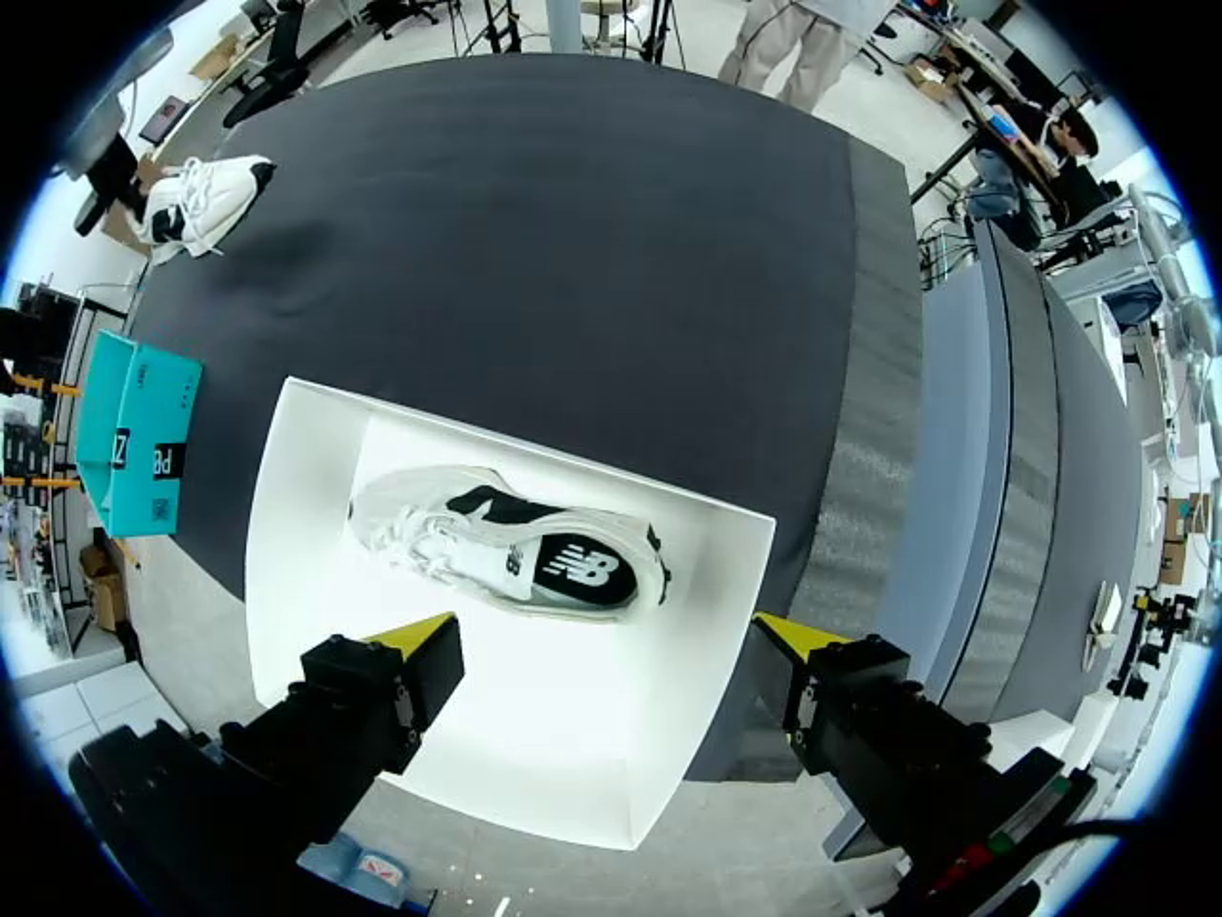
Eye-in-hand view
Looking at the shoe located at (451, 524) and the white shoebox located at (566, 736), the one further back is the white shoebox.
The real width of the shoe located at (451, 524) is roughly 8.3 centimetres.
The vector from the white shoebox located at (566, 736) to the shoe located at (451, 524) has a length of 26.5 centimetres.
